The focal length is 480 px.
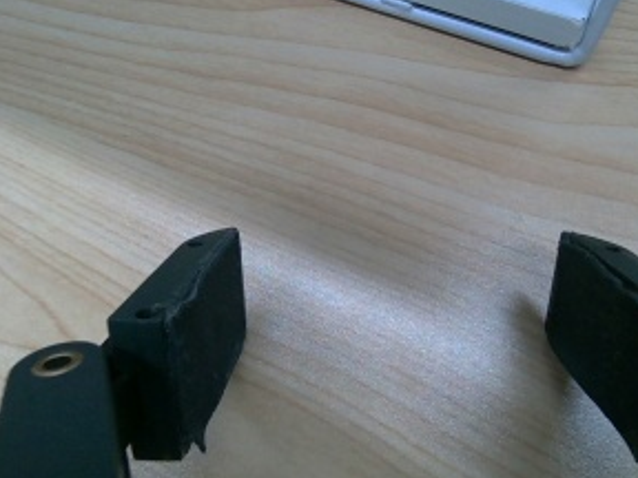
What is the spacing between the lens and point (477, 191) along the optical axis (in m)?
0.120

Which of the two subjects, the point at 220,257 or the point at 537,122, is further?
the point at 537,122

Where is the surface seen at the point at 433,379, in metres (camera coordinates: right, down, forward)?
(0.024, 0.029, 0.098)

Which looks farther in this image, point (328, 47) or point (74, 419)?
point (328, 47)

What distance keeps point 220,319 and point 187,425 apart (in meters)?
0.018

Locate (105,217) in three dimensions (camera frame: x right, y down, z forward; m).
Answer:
(-0.052, -0.005, 0.123)

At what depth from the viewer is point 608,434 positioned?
0.089 meters

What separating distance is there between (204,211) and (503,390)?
0.081 m

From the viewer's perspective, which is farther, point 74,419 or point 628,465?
point 628,465

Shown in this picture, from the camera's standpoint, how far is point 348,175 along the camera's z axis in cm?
12.5

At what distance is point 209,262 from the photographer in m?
0.079

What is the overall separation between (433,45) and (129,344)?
0.412 ft

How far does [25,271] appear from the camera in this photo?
0.117 meters

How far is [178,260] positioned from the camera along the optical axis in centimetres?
8.1

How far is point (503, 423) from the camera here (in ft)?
0.302

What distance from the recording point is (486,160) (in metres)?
0.124

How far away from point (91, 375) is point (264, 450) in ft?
0.144

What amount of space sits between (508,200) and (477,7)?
0.061 m

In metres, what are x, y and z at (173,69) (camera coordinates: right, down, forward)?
(-0.043, -0.050, 0.148)

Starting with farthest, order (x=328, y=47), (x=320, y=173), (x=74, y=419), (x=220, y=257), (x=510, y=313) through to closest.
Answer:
(x=328, y=47) > (x=320, y=173) > (x=510, y=313) > (x=220, y=257) > (x=74, y=419)

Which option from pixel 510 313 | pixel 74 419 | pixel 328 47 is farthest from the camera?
pixel 328 47

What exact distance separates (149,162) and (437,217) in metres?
0.076

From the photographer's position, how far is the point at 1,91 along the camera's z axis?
14.7 centimetres
